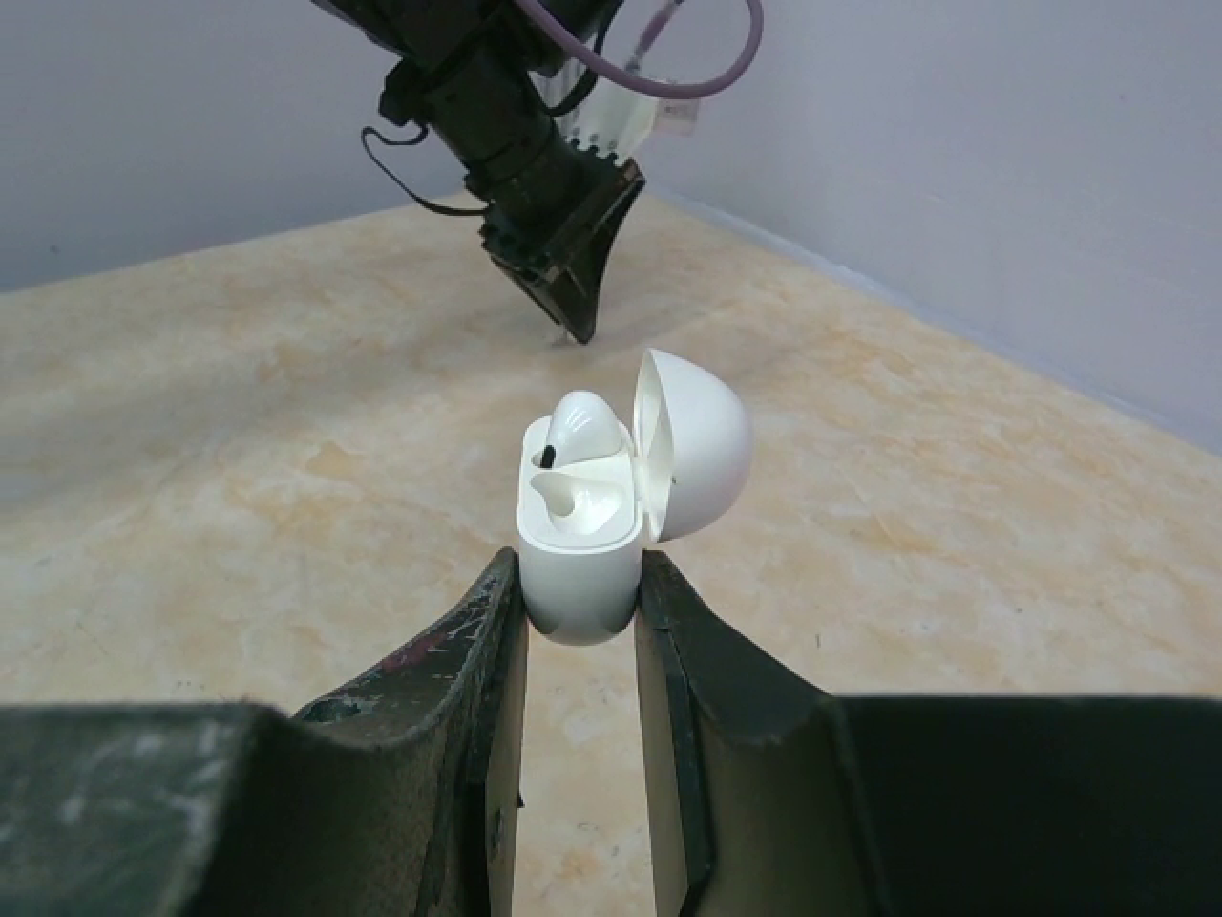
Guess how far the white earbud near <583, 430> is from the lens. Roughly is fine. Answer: Approximately 14 centimetres.
